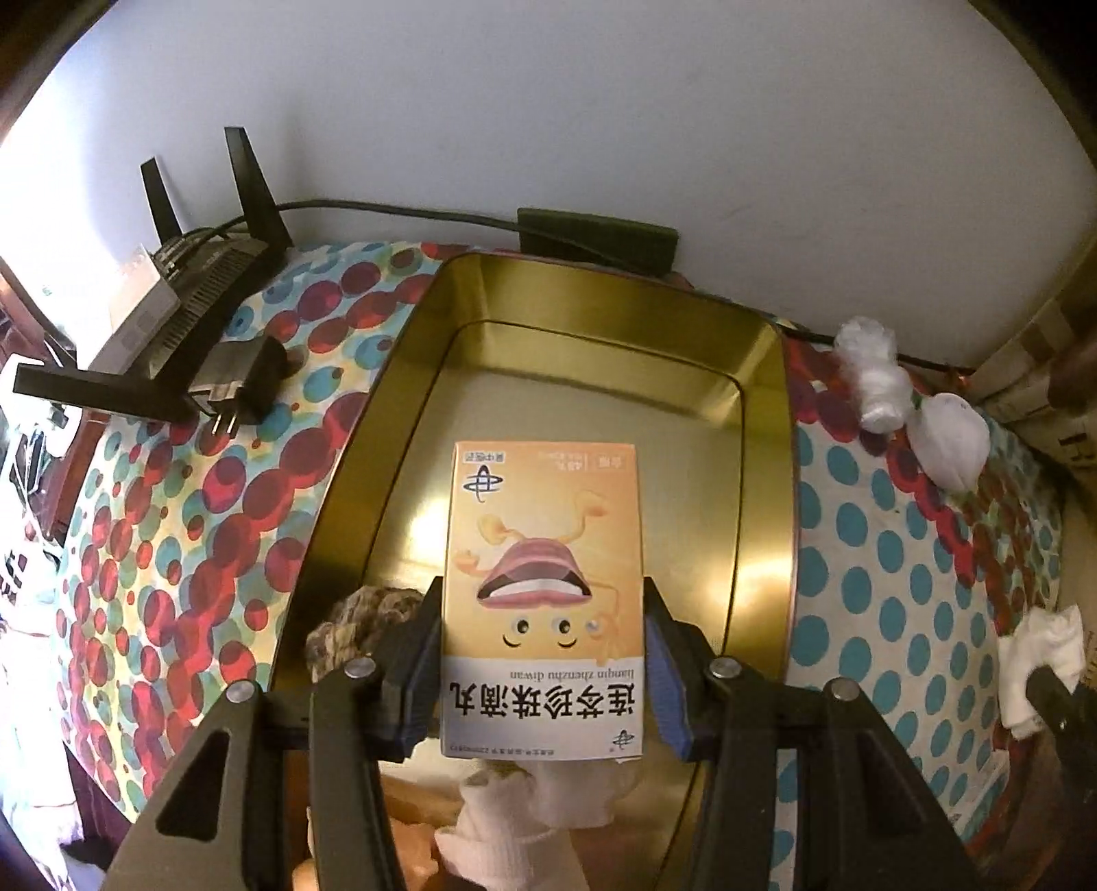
What width must the gripper clear to close on the yellow box in inches? Answer: about 1.9 in
